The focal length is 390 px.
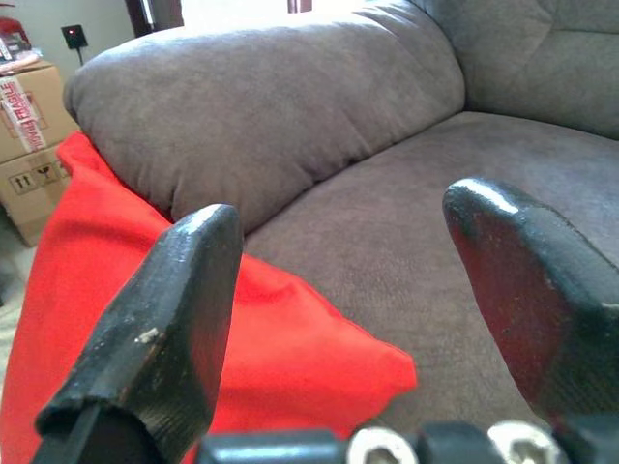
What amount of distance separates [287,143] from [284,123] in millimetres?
21

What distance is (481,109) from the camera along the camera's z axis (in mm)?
631

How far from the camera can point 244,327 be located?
0.862 ft

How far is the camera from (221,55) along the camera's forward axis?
1.362 feet

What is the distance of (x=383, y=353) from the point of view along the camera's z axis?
238 millimetres

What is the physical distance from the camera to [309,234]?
0.390 m

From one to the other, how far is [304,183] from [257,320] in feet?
0.668

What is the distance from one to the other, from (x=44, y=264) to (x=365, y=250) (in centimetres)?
31.6

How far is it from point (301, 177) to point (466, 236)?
342 mm

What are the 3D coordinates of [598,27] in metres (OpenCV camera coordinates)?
(0.387, -0.265, 0.523)

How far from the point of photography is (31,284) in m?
0.407

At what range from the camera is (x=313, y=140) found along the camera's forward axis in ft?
1.422

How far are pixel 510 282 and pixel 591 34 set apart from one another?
0.629 meters

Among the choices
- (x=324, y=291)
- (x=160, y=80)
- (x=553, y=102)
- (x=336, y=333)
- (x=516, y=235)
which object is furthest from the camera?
(x=553, y=102)

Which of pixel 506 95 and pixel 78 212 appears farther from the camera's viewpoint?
pixel 506 95

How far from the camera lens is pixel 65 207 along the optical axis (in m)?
0.361

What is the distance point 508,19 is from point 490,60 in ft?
0.186

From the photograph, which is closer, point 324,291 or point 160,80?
point 324,291

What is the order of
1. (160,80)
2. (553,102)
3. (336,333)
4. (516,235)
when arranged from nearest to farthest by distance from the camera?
(516,235)
(336,333)
(160,80)
(553,102)

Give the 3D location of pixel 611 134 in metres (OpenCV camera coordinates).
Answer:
(0.417, -0.125, 0.536)

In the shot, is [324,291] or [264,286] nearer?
[264,286]

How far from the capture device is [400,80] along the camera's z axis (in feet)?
1.777

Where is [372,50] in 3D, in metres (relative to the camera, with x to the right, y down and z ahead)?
(0.088, -0.238, 0.531)
